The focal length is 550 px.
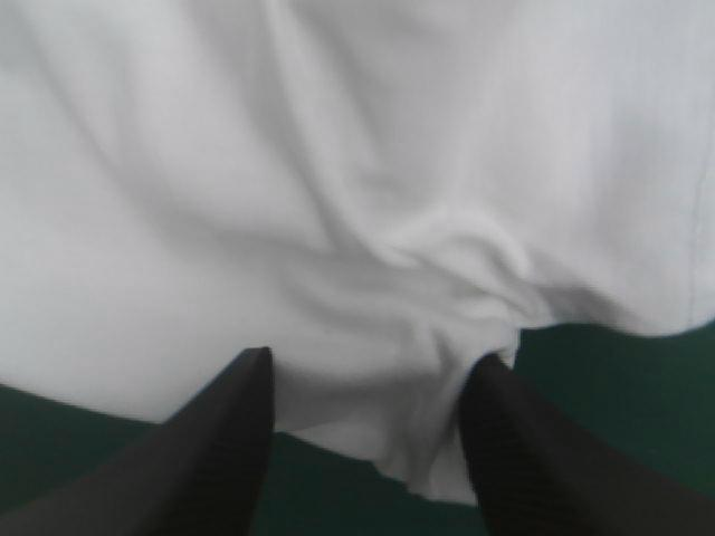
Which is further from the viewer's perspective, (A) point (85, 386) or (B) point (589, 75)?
(A) point (85, 386)

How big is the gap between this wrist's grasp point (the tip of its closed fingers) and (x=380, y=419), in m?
0.02

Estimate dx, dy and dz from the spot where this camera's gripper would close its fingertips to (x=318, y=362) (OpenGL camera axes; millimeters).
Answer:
(-11, 2, -15)

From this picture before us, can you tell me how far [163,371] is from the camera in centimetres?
14.5

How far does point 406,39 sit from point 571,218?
0.156 ft

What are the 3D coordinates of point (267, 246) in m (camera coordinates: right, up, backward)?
(-0.021, -0.001, -0.131)

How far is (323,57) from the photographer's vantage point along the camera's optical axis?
0.10 meters

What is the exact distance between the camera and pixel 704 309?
0.345ft

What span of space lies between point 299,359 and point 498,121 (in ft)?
0.24

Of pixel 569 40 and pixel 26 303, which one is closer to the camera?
pixel 569 40

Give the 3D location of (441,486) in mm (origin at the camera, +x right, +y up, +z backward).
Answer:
(22, -63, -142)

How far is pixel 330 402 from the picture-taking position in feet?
0.46

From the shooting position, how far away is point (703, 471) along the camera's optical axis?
0.440 ft

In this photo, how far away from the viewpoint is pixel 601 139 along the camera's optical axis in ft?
0.33

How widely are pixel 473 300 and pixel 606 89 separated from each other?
0.05 meters

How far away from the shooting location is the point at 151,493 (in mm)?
68

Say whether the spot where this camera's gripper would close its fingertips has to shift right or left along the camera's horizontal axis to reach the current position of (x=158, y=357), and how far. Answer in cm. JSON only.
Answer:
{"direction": "left", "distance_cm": 5.3}

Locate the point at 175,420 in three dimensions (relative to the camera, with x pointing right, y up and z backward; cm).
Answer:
(-2.9, -2.8, -8.8)

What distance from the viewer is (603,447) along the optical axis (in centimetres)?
8.0

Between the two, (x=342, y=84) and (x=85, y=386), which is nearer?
(x=342, y=84)

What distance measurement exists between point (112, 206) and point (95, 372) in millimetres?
46

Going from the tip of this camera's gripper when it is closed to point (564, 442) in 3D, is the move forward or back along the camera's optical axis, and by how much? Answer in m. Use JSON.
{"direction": "back", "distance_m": 0.041}

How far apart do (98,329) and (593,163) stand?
124 mm

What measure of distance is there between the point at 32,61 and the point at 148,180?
3.6 centimetres

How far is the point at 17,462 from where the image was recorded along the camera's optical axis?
186mm
